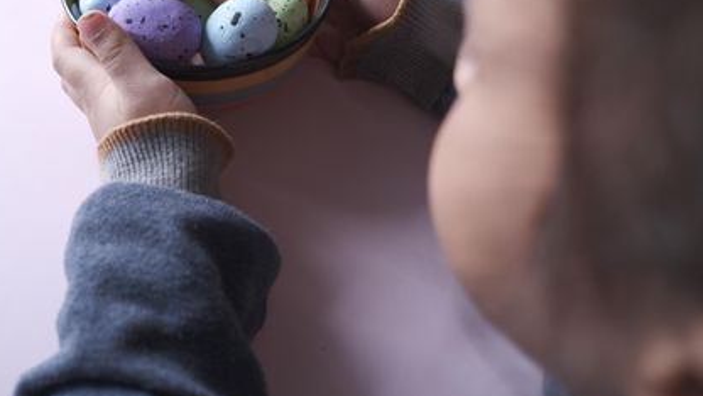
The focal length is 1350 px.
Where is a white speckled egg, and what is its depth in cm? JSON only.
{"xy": [239, 31], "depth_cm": 63.0}
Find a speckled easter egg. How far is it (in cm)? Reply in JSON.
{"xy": [161, 26], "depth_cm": 62.8}
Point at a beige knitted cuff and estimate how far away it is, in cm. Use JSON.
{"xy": [168, 153], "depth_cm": 60.3}
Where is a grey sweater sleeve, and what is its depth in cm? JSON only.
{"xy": [416, 39], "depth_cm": 66.9}
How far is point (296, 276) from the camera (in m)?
0.60
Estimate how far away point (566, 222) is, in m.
0.43
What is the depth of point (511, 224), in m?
0.45
